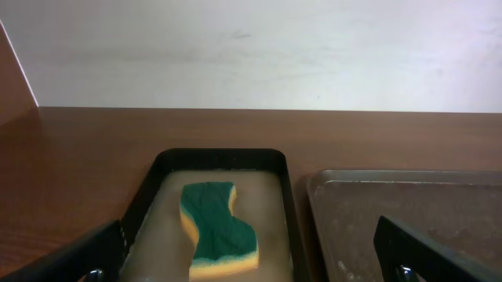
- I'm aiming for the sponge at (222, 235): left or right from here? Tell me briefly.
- Left, as far as I can tell.
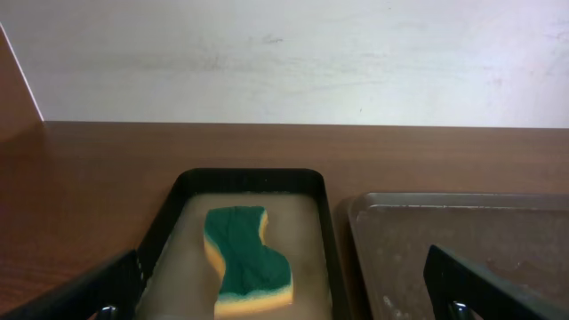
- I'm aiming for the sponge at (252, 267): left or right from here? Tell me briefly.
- Left, as far as I can tell.
